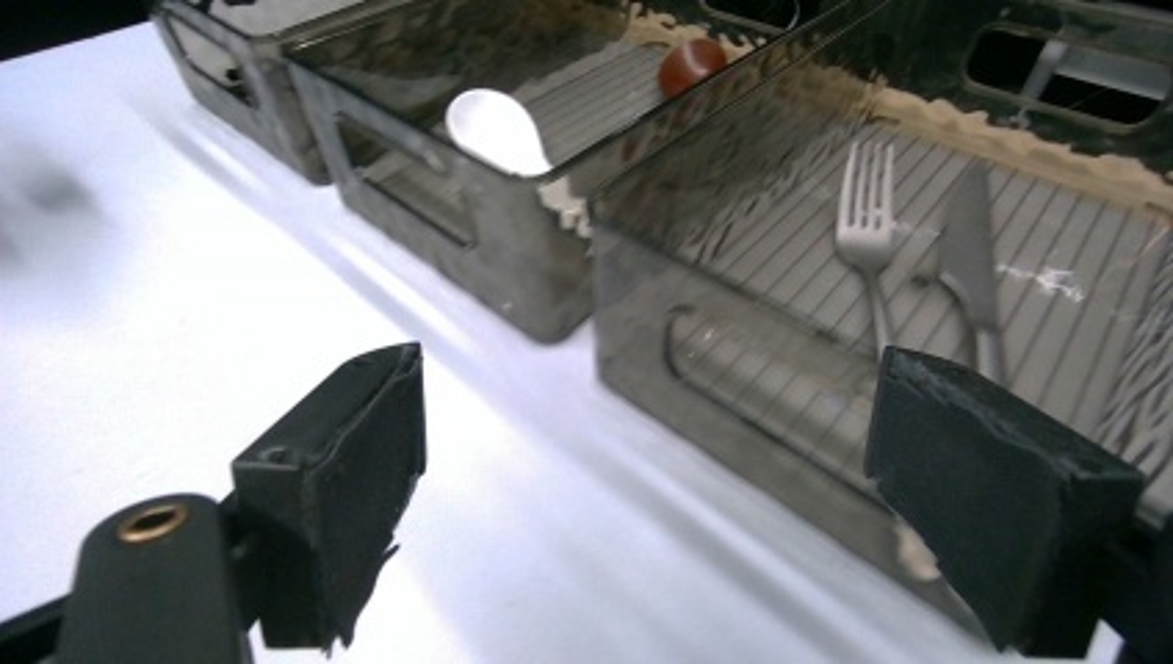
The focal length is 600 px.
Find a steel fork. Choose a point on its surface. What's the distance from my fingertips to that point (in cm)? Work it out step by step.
Where the fingertips would meet: pixel (633, 367), depth: about 11.2 cm
Steel fork: pixel (864, 228), depth: about 27.1 cm
Forward = object depth - fingertip depth = 27.1 - 11.2 = 15.9 cm
Right of the fingertips: about 11.7 cm
Down from the fingertips: about -5.3 cm
Distance = sqrt(forward^2 + right^2 + down^2) = sqrt(15.9^2 + 11.7^2 + (-5.3)^2) = 20.4 cm
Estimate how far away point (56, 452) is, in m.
0.208
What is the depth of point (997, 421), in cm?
7.1
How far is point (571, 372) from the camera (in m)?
0.225
